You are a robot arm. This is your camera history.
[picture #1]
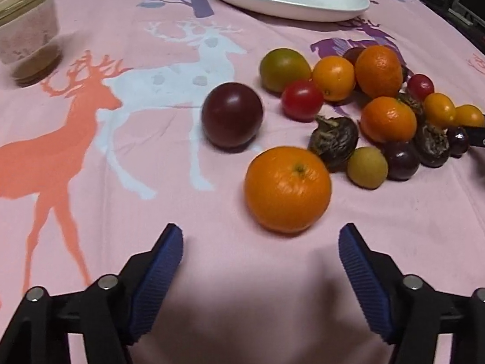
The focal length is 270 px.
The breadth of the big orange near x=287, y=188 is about 4.4 cm.
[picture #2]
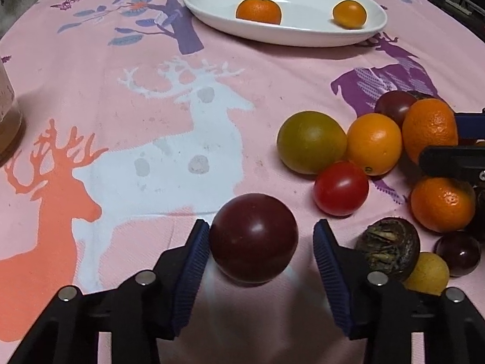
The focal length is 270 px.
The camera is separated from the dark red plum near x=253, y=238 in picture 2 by 10.4 cm.
